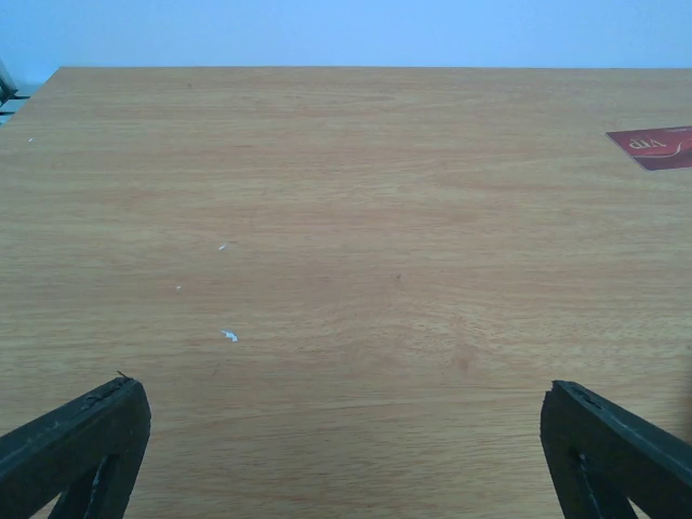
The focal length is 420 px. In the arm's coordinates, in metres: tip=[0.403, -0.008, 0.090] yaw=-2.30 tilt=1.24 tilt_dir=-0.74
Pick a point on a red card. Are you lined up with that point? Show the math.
Red card: pixel (660, 148)
Where the gripper would land, going straight down: (337, 510)
Error right in the image: about 0.249 m
Error up in the image: about 0.255 m
Image right, in the arm's axes = (cos(yaw), sin(yaw)) = (cos(-2.30), sin(-2.30)) = (-0.666, -0.746)
Image up, in the arm's axes = (-sin(yaw), cos(yaw)) = (0.746, -0.666)
Move = error right * image right + error up * image up = 0.249 * (-0.666, -0.746) + 0.255 * (0.746, -0.666) = (0.024, -0.356) m
New position = tip + move = (0.403, -0.008) + (0.024, -0.356) = (0.427, -0.364) m
Length of the move = sqrt(0.024^2 + (-0.356)^2) = 0.357 m
Lined up (within 0.02 m)? 0.357 >= 0.02, so no
